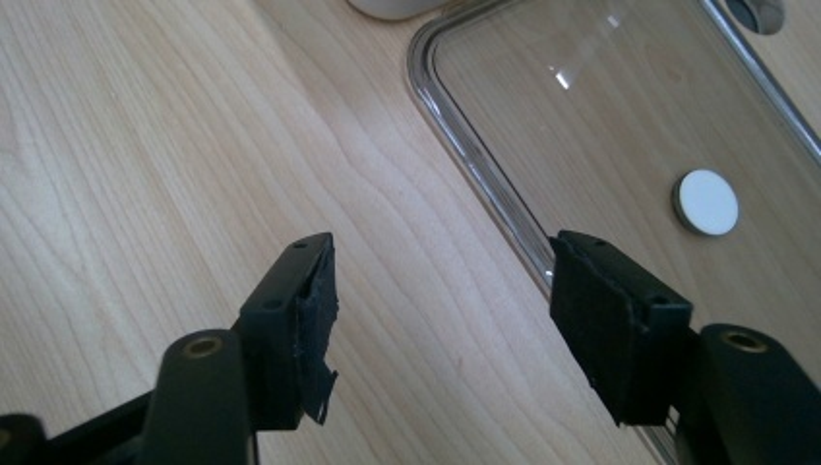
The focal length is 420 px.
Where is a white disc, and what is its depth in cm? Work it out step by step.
Pixel: (707, 204)
Endpoints: (705, 169), (705, 235)
Span in pixels = 235 - 169 = 66 px
Real span ~ 3.6 cm
Depth = focal length * real span / span in pixels = 420 * 3.6 / 66 = 22.9 cm
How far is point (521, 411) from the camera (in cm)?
17.7
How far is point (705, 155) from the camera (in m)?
0.23
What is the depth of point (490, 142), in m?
0.20
